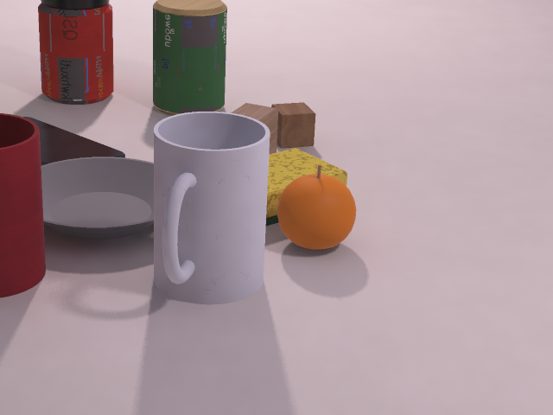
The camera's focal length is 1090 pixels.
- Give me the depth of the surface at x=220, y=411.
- 0.630 metres.
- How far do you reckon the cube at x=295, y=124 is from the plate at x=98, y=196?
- 0.219 metres.
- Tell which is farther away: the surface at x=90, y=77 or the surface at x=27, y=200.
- The surface at x=90, y=77.
